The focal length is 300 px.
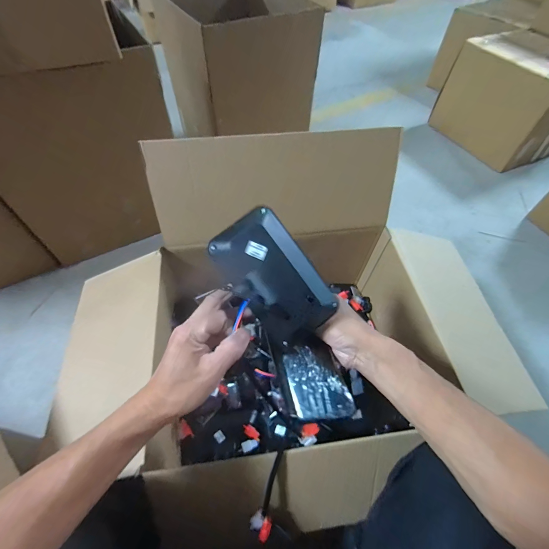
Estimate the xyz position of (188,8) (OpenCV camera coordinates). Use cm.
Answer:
(-34.4, -106.5, 118.9)

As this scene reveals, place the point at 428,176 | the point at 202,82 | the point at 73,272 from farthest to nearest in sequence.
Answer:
the point at 428,176 > the point at 202,82 > the point at 73,272

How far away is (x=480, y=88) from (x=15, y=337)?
2100 millimetres

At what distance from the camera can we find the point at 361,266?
79.9 centimetres

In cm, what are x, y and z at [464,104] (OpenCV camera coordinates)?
(91.4, -81.7, 143.7)

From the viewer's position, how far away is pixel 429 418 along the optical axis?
321 millimetres

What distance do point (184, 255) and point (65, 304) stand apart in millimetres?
638

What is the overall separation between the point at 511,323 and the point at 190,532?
1105 millimetres

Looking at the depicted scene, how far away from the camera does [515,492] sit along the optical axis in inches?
10.73

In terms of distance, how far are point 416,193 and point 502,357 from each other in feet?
3.38

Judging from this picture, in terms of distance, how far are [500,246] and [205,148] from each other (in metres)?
1.21

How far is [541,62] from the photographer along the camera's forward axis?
46.64 inches

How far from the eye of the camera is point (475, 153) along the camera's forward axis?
4.750 ft

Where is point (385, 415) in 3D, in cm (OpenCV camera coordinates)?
(23.0, 29.3, 61.2)

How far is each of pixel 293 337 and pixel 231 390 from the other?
0.39m

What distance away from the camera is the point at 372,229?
2.298ft

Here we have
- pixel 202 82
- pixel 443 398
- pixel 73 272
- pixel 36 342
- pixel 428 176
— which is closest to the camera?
pixel 443 398

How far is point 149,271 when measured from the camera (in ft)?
2.03

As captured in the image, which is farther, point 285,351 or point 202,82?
point 202,82

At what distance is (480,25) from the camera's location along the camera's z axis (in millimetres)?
1541

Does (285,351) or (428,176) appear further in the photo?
(428,176)

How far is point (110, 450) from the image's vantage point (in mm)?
266
